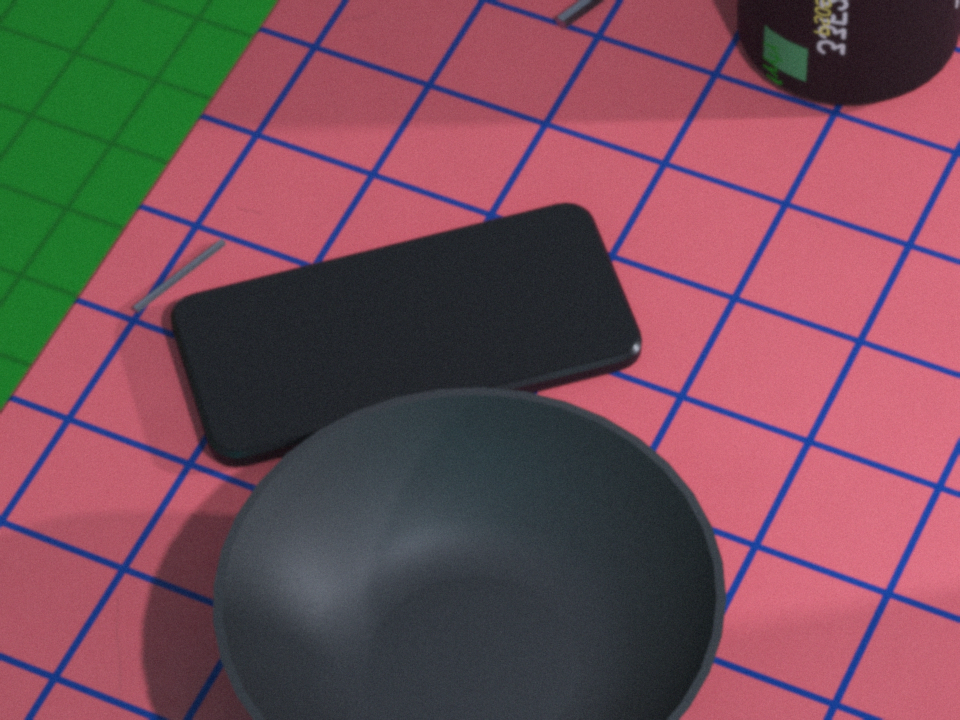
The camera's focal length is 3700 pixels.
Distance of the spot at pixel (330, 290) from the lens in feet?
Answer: 4.1 ft
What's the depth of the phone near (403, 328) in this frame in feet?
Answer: 4.1 ft
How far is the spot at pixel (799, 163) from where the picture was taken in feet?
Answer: 4.2 ft
